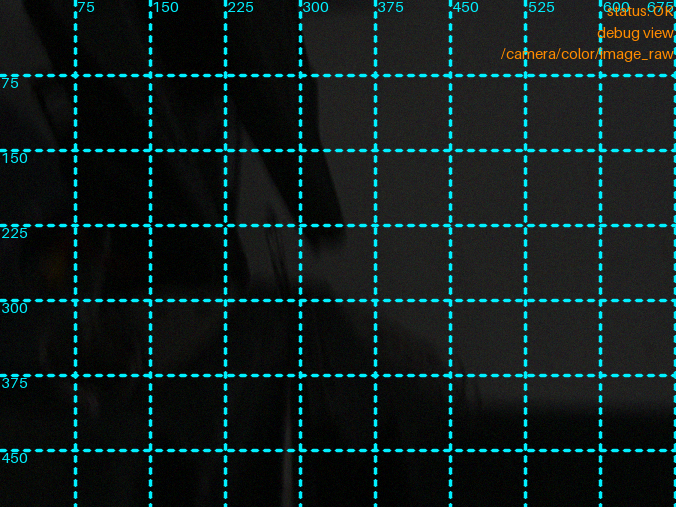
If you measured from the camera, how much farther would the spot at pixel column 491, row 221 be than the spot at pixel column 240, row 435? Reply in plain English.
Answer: Seen from the camera, the spot at pixel column 491, row 221 lies further off than the spot at pixel column 240, row 435 by about 0.384 m.
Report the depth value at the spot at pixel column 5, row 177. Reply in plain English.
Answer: The distance from the camera to the spot at pixel column 5, row 177 is 0.517 m.
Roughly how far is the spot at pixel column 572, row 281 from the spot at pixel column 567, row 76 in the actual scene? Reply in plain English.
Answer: The Euclidean distance from the spot at pixel column 572, row 281 to the spot at pixel column 567, row 76 measures 0.197 m.
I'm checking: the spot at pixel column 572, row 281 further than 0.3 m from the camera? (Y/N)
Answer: Y.
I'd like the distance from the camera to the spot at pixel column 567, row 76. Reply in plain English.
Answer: From where the picture was taken, the spot at pixel column 567, row 76 is about 0.538 m away.
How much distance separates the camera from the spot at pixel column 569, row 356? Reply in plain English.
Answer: From where the picture was taken, the spot at pixel column 569, row 356 is about 0.394 m away.
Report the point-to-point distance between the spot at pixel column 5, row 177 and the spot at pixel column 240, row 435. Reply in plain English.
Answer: The spot at pixel column 5, row 177 and the spot at pixel column 240, row 435 sit about 0.516 m from each other.
